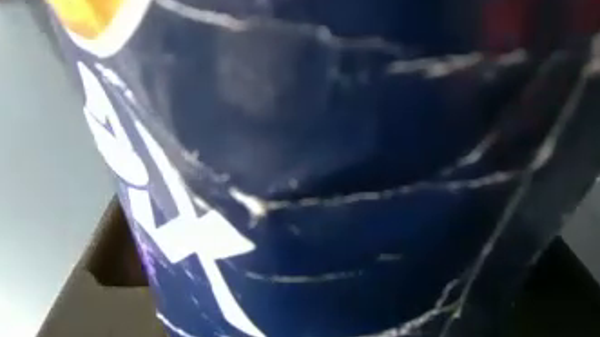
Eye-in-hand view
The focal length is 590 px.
Of the two, pixel column 9, row 57 and pixel column 8, row 301, the one nearest the camera is pixel column 8, row 301.
In this image, the depth of pixel column 20, row 279 is roughly 28 cm.
From where the picture was taken, pixel column 37, row 104 is about 34 cm away.
The segment joining pixel column 8, row 301 and pixel column 20, row 279 has a length of 1 cm.
A straight line from pixel column 37, row 104 to pixel column 9, row 57 would be 5 cm long.
